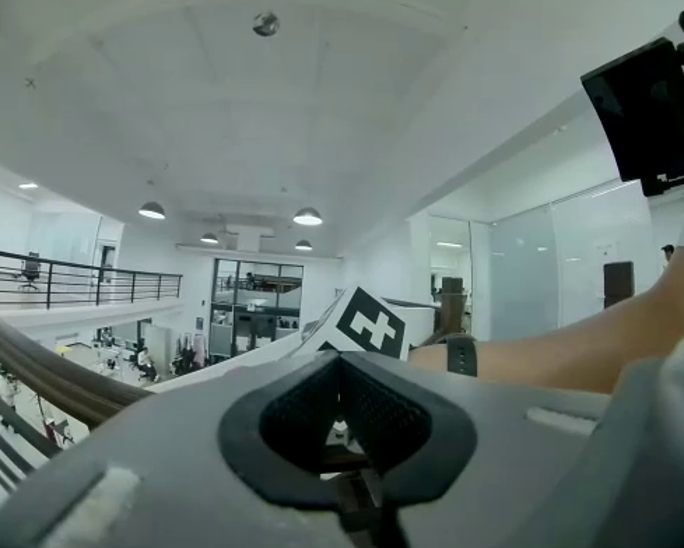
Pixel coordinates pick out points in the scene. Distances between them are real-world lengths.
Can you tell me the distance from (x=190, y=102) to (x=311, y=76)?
6.301ft

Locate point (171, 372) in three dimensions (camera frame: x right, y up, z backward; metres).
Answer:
(-6.213, -3.832, -6.234)

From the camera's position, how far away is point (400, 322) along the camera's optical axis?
0.176 m

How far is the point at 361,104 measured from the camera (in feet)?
8.066

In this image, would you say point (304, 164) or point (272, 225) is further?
point (272, 225)

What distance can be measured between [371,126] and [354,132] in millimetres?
306

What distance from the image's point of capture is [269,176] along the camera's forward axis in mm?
4382

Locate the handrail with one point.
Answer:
(16, 354)

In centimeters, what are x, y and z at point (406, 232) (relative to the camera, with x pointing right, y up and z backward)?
(100.8, 63.3, -317.8)

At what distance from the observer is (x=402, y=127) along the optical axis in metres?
2.631

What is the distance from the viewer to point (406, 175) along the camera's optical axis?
2.547 metres

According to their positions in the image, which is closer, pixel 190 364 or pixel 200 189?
pixel 200 189

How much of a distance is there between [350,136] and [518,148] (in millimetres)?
2774

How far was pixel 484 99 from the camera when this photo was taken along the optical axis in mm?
1148

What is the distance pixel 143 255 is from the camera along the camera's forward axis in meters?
4.775

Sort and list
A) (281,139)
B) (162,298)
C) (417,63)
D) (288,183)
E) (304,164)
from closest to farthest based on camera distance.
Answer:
(417,63)
(281,139)
(304,164)
(288,183)
(162,298)

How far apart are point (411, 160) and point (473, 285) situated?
2.313m

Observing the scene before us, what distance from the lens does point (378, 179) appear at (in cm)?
358.8
